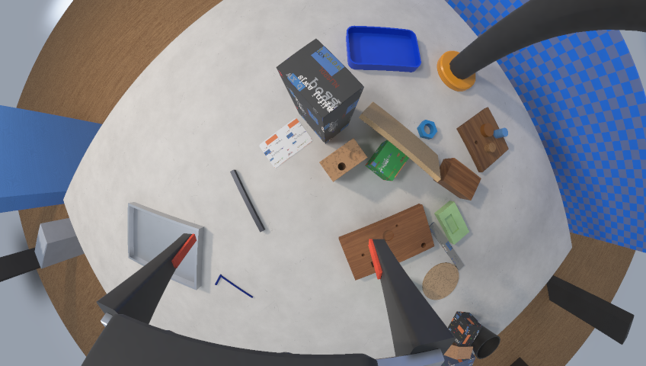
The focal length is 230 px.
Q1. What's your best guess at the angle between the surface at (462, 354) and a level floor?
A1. Approx. 28°.

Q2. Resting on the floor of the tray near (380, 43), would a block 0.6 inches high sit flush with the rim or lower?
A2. Yes.

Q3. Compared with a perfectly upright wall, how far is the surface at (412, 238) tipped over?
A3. Approx. 90°.

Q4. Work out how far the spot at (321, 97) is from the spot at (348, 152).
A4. Approx. 5.3 inches.

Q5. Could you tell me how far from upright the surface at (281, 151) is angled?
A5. Approx. 90°.

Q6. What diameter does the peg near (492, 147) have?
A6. Approx. 0.8 inches.

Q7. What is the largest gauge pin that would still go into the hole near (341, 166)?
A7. Approx. 0.5 inches.

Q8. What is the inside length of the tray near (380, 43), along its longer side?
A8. Approx. 5.4 inches.

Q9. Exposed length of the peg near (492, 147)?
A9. Approx. 0.7 inches.

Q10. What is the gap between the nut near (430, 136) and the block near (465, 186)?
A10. Approx. 1.9 inches.

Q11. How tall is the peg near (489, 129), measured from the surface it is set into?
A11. Approx. 0.6 inches.

